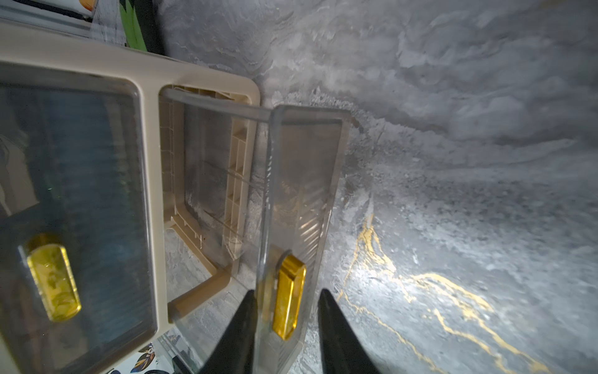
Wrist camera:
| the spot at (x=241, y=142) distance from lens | 18.5 cm |
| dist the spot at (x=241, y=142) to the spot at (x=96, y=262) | 12.2 cm |
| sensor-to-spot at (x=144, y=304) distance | 15.9 cm |
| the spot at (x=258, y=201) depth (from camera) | 19.6 cm |
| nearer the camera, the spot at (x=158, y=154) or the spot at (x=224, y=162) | the spot at (x=158, y=154) |
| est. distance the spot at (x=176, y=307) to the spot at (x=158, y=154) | 14.2 cm |
